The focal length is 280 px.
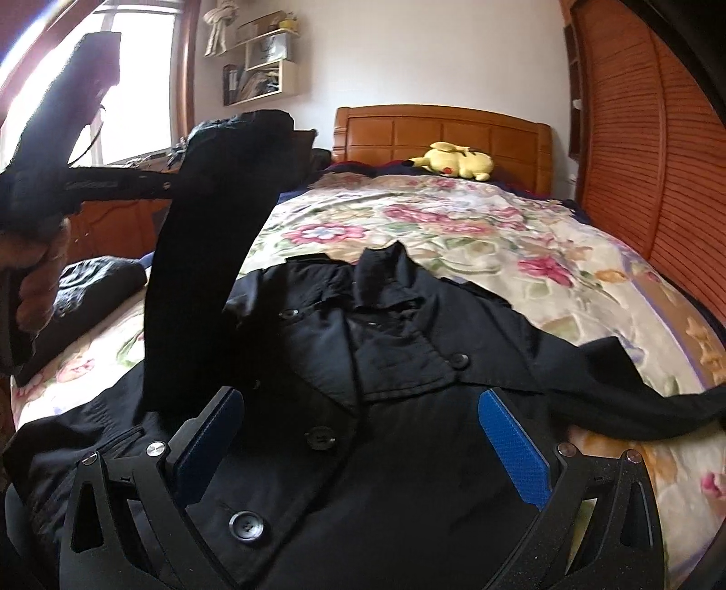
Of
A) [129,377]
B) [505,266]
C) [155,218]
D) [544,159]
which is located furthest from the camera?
[544,159]

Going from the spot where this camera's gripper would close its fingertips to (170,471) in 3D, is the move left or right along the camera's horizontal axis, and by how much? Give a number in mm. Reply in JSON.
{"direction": "left", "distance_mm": 55}

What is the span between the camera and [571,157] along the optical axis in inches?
48.97

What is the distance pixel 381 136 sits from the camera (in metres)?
1.563

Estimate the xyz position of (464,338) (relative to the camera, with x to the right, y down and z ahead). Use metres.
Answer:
(0.119, 0.034, 0.300)

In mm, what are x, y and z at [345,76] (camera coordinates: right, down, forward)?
(-107, -1659, 1471)

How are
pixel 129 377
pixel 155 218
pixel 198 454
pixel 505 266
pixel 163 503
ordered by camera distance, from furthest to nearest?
1. pixel 155 218
2. pixel 505 266
3. pixel 129 377
4. pixel 198 454
5. pixel 163 503

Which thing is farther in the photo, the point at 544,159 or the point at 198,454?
the point at 544,159

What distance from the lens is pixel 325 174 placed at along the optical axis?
4.864ft

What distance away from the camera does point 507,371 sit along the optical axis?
247mm

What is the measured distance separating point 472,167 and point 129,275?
61.41 inches

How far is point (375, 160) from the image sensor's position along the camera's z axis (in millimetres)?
1630

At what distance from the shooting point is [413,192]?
1197mm

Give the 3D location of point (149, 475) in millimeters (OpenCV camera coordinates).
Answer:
(-56, 45, 49)

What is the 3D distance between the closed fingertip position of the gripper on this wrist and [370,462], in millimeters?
97

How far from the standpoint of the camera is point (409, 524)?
0.453ft

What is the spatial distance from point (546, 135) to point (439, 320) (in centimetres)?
180.4

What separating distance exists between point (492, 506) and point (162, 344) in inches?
10.47

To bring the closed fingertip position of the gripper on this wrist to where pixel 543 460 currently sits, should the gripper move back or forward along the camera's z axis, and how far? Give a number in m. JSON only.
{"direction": "back", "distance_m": 0.070}

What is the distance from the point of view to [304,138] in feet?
4.287

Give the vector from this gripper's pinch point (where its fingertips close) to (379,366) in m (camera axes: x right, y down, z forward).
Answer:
(0.019, 0.022, 0.149)

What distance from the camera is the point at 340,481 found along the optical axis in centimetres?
17.2

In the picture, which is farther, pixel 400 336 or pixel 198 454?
pixel 400 336

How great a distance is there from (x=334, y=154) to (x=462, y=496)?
1.961 m

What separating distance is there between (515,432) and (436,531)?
11.5 cm

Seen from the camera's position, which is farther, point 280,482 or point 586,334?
point 586,334

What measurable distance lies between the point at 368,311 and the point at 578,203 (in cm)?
150.7
